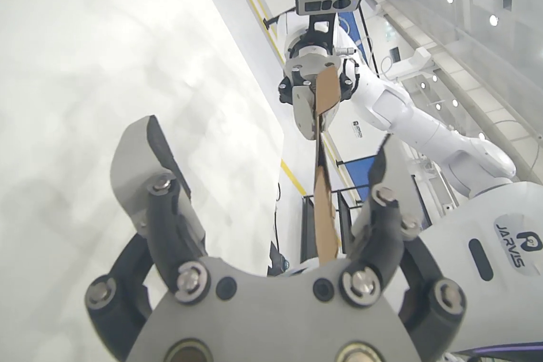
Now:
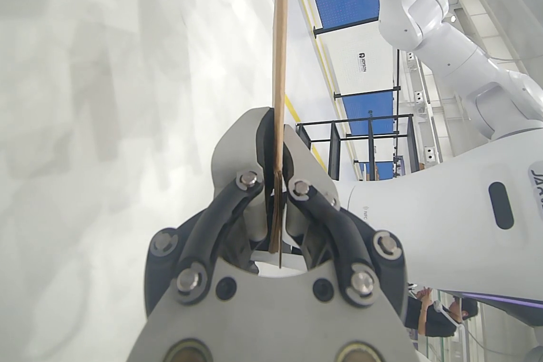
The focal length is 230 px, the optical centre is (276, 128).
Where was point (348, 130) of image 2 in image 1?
[357, 197]
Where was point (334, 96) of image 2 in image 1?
[336, 163]
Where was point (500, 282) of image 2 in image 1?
[496, 331]
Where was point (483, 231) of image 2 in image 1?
[471, 285]
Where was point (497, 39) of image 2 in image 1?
[481, 89]
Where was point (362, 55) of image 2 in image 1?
[355, 122]
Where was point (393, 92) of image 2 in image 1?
hidden
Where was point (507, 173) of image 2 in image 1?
[479, 230]
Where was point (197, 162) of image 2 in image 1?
[219, 248]
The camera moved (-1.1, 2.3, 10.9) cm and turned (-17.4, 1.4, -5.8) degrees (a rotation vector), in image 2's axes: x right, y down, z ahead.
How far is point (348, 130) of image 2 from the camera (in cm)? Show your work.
In image 1: (357, 197)
Lens distortion: small
Corrected for the turn = (357, 197) rotated by (17.4, -1.4, 5.8) degrees = (344, 132)
Disparity in x = 344 − 348 = -4 px, too small to triangulate
Estimated depth ≈ 390.5 cm
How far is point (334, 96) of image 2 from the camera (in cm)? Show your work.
In image 1: (336, 163)
Lens distortion: small
Corrected for the turn = (336, 163) rotated by (17.4, -1.4, 5.8) degrees = (330, 98)
Disparity in x = 330 − 334 = -4 px, too small to triangulate
Estimated depth ≈ 410.2 cm
